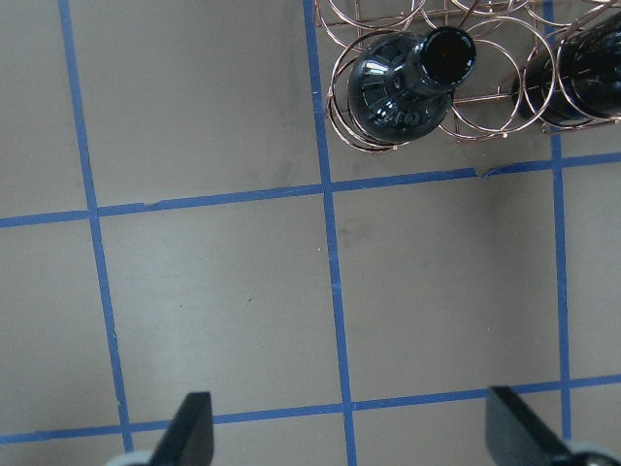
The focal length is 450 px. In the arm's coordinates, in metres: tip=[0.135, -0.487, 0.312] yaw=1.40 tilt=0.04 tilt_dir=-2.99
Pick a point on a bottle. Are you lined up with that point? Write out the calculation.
Bottle: at (406, 78)
Going straight down, the gripper lands at: (329, 271)
Gap right in the image ≈ 0.040 m
Gap up in the image ≈ 0.139 m
Image right, in the arm's axes = (cos(yaw), sin(yaw)) = (cos(1.40), sin(1.40)) = (0.170, 0.985)
Image up, in the arm's axes = (-sin(yaw), cos(yaw)) = (-0.985, 0.170)
Move = gap right · image right + gap up · image up = 0.040 · (0.170, 0.985) + 0.139 · (-0.985, 0.170) = (-0.130, 0.063) m
Target = tip + move = (0.135, -0.487) + (-0.130, 0.063) = (0.005, -0.424) m
Distance to move = √((-0.130)² + 0.063²) = 0.144 m
Lined up (within 0.02 m)? 0.144 ≥ 0.02, so no
